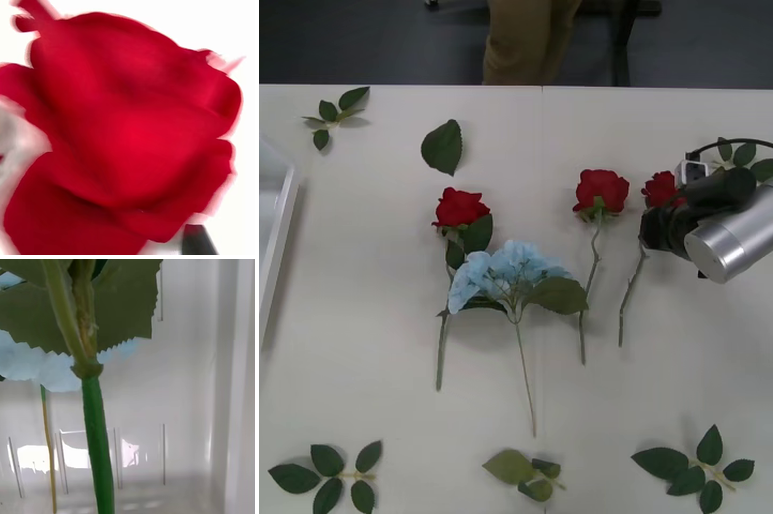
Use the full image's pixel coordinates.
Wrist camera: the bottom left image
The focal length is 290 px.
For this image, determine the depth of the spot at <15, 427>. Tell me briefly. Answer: Estimated at 290 mm.
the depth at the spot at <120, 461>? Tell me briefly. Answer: Around 315 mm.
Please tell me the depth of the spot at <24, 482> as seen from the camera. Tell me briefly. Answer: Roughly 310 mm from the viewpoint.
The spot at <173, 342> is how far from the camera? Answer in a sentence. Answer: The depth is 283 mm.
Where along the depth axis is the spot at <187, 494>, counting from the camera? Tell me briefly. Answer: 337 mm, roughly.
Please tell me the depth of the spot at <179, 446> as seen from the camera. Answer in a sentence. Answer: I'd say 319 mm.
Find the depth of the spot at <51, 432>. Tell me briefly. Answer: Estimated at 296 mm.
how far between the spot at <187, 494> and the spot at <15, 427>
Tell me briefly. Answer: Looks like 209 mm.
